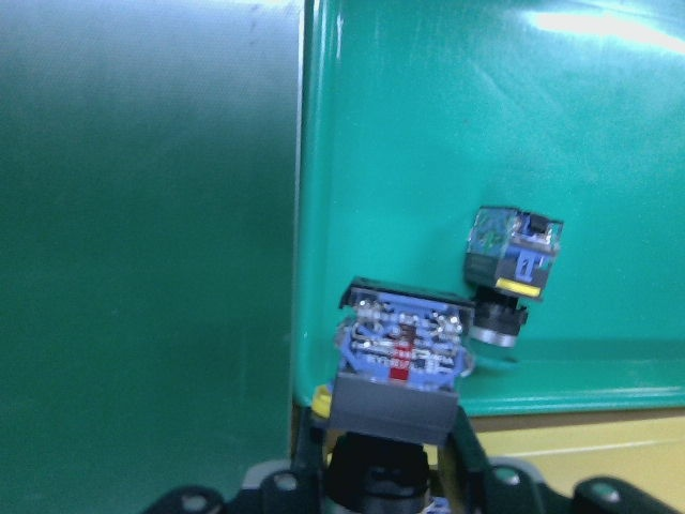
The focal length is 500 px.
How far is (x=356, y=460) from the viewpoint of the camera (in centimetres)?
13.8

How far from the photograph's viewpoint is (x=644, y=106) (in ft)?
0.929

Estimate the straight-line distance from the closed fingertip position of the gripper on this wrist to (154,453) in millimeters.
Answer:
81

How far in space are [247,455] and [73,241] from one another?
0.097 meters

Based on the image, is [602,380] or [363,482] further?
[602,380]

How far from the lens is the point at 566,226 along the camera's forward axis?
280 millimetres

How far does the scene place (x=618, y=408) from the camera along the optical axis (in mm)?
271

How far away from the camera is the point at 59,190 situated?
0.162m

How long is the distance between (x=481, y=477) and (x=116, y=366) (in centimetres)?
12.4

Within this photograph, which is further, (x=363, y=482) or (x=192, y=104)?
(x=192, y=104)

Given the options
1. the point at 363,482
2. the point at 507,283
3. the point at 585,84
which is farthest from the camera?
the point at 585,84

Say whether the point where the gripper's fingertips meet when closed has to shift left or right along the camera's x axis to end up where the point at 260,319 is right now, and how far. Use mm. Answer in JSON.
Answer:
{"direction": "left", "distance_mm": 42}

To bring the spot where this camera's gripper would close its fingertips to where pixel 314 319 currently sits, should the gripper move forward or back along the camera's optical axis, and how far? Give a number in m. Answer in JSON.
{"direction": "forward", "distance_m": 0.082}

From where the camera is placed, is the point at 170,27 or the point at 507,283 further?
the point at 507,283

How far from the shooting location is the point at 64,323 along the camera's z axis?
0.166 metres

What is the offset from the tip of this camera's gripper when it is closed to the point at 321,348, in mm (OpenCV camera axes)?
(-23, -12, 89)

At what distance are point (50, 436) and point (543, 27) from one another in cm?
29.1

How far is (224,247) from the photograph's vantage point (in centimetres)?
17.4

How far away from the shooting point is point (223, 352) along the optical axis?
0.178 metres

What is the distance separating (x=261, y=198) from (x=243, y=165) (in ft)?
0.043

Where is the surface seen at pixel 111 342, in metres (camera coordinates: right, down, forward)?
(-0.079, 0.029, 0.169)

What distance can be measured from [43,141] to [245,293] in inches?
3.21

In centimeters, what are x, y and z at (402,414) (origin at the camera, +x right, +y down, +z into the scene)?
(1.6, 4.2, 13.4)

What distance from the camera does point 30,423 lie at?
0.166m

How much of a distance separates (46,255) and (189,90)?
0.236 ft

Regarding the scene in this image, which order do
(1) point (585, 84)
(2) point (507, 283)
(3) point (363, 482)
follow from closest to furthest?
(3) point (363, 482) < (2) point (507, 283) < (1) point (585, 84)

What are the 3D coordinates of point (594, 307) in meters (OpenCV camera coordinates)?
(0.145, 0.030, 0.290)
